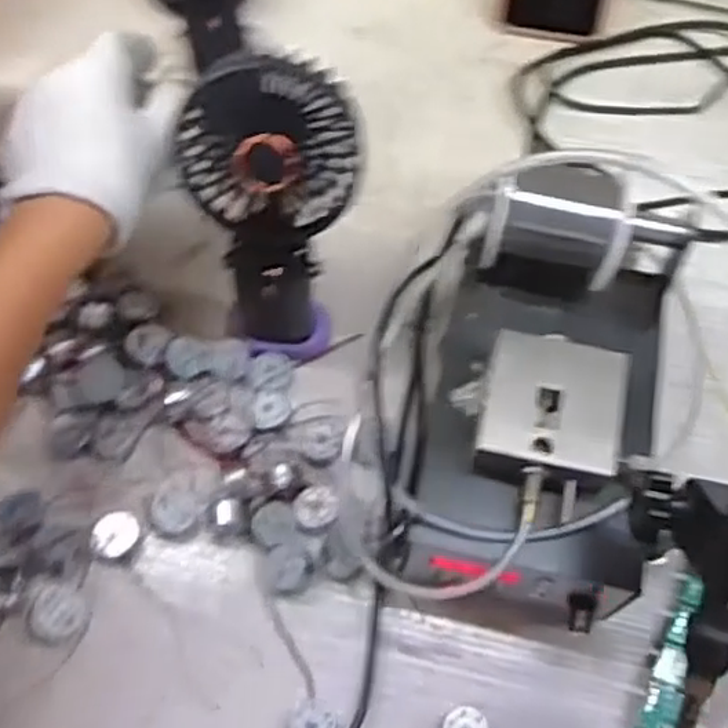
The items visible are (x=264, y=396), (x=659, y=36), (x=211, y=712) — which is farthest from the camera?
(x=659, y=36)

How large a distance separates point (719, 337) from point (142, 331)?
335mm

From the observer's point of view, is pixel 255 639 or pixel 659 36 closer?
pixel 255 639

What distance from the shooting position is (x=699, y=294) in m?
0.533

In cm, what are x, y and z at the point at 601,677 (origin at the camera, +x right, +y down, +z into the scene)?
(12.2, 16.1, 44.8)

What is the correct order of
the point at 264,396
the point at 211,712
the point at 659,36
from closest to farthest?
1. the point at 211,712
2. the point at 264,396
3. the point at 659,36

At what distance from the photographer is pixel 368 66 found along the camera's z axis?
634 millimetres

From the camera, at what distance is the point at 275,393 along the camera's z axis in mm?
504

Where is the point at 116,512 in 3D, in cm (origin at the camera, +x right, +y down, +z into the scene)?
(-13.0, 7.8, 46.4)

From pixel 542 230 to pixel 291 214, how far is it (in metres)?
0.125

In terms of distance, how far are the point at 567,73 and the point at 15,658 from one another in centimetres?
51.2

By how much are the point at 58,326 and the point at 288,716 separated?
25.4 centimetres

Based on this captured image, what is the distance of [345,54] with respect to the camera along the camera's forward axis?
2.081 ft

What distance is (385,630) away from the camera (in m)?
0.453

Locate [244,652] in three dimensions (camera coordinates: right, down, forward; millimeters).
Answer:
(-60, 145, 439)

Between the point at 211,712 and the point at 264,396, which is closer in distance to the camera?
the point at 211,712

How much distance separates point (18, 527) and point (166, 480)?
0.258 ft

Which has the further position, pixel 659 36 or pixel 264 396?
pixel 659 36

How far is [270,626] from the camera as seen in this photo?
1.468 feet

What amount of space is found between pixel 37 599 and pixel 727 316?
0.415 m

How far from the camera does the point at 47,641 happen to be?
17.06 inches

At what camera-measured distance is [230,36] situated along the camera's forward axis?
0.605 meters

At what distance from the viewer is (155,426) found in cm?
48.6
